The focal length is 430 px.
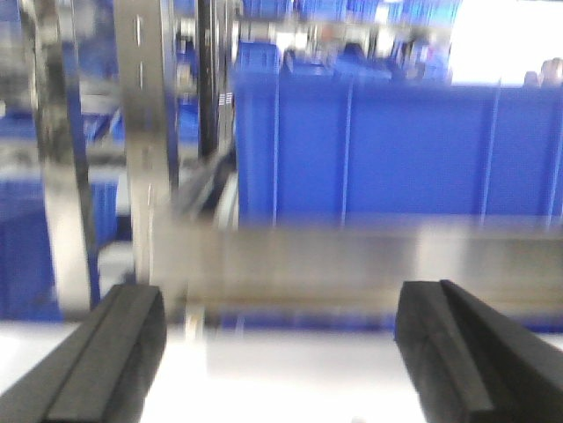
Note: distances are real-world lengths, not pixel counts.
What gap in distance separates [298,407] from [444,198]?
246 millimetres

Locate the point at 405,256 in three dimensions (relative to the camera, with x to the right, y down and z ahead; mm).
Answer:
(123, 58, 425)

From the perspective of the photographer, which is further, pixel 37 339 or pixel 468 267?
pixel 37 339

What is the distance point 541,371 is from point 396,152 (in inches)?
14.68

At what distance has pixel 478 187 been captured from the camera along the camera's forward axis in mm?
436

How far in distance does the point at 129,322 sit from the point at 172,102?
0.444m

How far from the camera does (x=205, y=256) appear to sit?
44.2 centimetres

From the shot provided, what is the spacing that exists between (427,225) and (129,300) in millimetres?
387

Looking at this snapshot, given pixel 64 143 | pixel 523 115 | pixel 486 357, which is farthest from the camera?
pixel 64 143

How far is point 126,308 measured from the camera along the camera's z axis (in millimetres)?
98

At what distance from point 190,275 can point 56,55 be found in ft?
0.856

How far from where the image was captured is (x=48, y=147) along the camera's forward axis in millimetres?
469

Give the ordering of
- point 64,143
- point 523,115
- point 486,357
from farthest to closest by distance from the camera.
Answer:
1. point 64,143
2. point 523,115
3. point 486,357

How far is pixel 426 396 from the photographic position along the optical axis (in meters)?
0.095

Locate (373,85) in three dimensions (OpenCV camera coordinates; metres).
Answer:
(0.089, -0.105, 0.410)

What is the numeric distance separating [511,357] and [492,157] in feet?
1.284

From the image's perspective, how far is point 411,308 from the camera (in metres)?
0.106

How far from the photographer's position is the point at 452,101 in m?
0.416

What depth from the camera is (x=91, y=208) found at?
0.522 meters

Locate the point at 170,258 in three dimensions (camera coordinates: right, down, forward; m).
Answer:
(-0.111, 0.063, 0.447)

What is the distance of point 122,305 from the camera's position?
0.326 ft

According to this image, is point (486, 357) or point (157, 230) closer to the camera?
point (486, 357)
